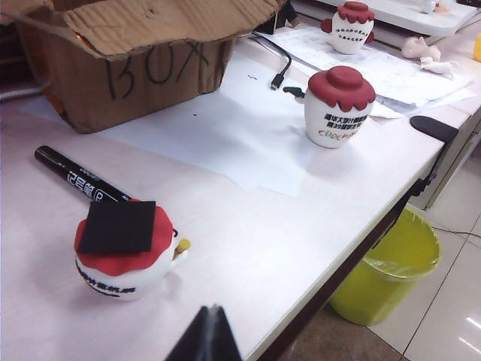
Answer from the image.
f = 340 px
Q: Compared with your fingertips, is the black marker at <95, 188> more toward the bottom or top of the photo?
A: top
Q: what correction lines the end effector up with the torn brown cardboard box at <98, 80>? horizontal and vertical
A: left by 12.3 cm and up by 1.1 cm
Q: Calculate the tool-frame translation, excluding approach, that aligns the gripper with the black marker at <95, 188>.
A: left by 10.5 cm and down by 4.9 cm
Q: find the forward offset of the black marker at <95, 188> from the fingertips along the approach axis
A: 15.6 cm
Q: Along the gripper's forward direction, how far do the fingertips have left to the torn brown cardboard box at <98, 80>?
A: 23.9 cm
